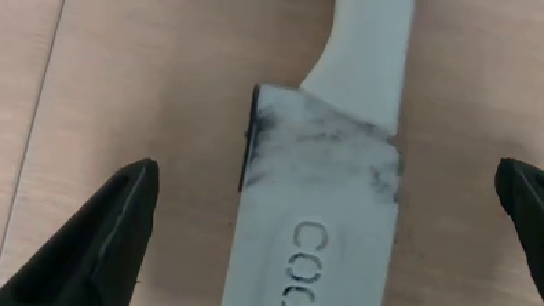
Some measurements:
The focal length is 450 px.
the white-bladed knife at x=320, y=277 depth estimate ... 111 millimetres
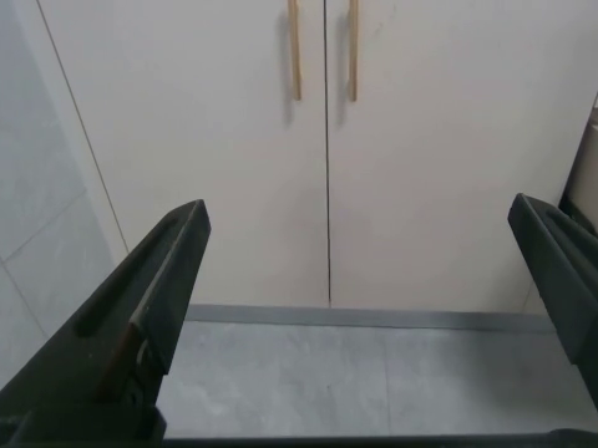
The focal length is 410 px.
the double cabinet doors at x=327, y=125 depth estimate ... 656 millimetres
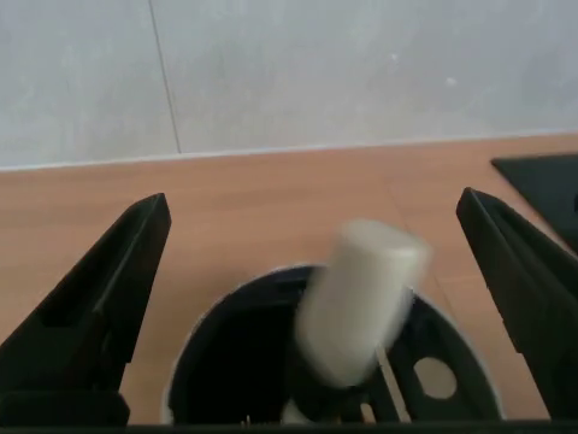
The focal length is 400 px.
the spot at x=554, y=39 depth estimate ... 630 millimetres
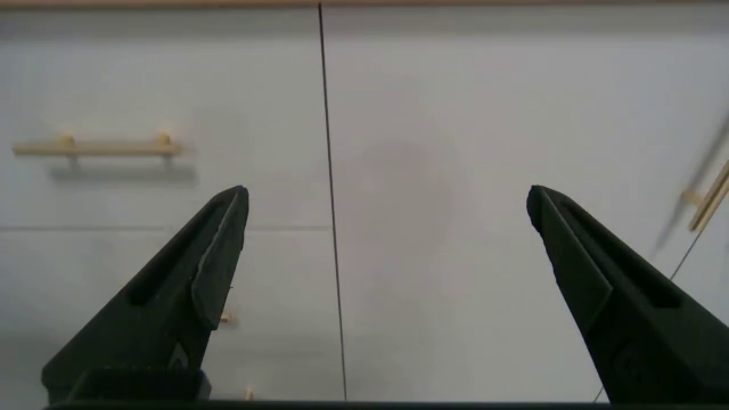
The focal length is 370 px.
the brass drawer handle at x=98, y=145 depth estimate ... 359 millimetres
